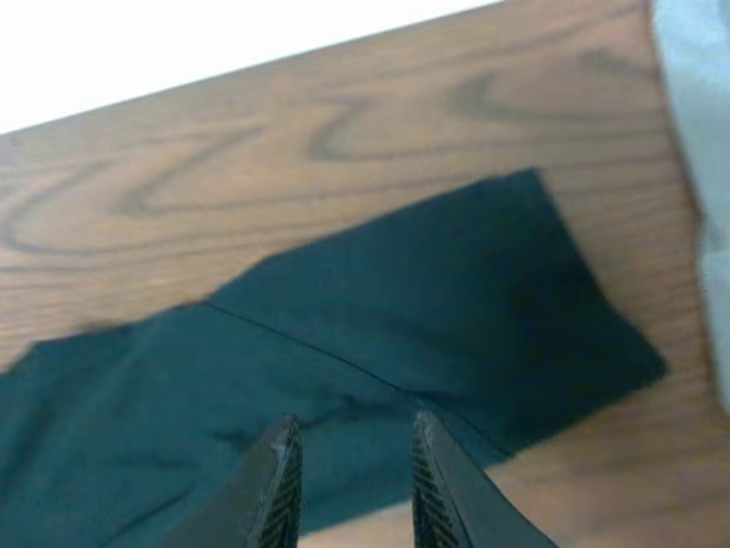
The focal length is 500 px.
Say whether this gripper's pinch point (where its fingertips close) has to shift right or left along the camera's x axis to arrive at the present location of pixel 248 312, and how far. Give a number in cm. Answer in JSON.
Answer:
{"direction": "left", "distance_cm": 6.2}

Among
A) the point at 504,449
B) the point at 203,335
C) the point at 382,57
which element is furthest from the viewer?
the point at 382,57

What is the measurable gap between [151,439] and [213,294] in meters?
0.08

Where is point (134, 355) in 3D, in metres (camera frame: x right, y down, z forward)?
(-0.132, 0.047, 0.280)

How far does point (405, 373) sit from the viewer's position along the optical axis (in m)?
0.24

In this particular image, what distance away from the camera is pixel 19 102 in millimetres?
361

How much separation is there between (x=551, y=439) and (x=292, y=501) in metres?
0.16

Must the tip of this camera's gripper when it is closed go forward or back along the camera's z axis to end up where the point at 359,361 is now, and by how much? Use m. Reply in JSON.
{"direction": "forward", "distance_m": 0.150}

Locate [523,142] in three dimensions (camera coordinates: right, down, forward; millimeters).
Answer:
(87, -72, 271)

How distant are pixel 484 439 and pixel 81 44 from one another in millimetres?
341

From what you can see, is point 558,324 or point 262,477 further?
point 558,324

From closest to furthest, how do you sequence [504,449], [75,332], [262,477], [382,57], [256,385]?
[262,477] → [504,449] → [256,385] → [75,332] → [382,57]

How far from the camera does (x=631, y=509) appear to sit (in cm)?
19.3

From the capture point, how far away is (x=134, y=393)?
0.887ft

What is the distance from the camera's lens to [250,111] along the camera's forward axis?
1.105 ft

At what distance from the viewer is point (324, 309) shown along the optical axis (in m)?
0.26

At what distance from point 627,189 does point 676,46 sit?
0.09 m

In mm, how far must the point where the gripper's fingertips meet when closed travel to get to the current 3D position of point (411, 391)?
141

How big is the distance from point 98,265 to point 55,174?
10.5 centimetres

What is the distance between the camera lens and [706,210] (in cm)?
22.2

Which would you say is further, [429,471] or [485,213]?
[485,213]

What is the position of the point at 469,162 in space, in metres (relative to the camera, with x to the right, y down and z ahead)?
(0.058, -0.062, 0.275)

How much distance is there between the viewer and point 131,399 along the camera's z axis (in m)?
0.27

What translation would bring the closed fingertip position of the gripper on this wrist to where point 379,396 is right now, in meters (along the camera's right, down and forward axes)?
(0.009, 0.024, 0.140)

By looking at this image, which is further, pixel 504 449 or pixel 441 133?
pixel 441 133

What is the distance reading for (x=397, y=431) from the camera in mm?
226

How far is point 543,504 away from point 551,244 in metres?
0.12
